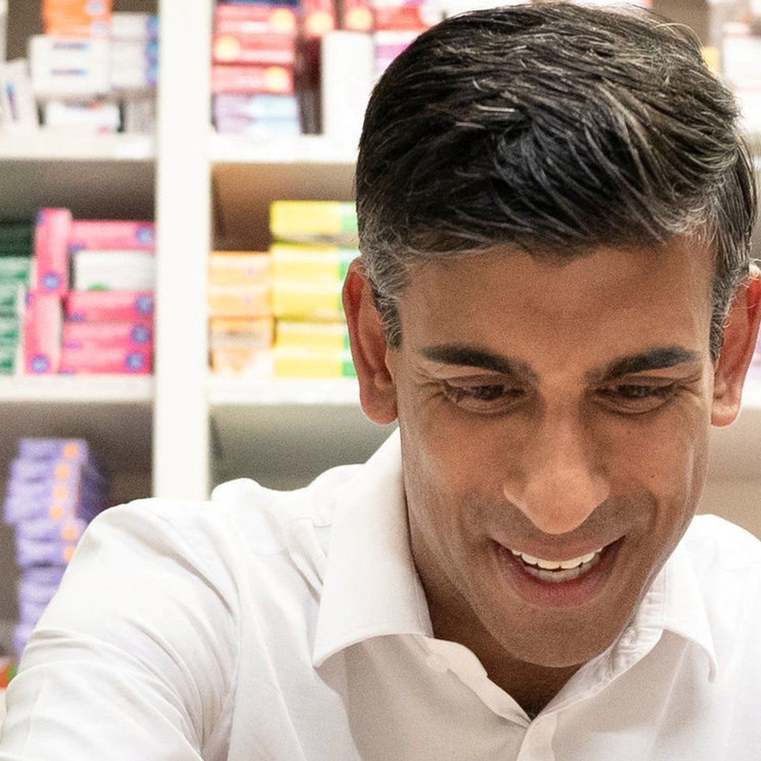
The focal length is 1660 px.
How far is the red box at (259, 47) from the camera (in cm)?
248.4
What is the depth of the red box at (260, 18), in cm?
249.6
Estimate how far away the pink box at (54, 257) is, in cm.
247.7
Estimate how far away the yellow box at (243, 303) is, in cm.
241.4
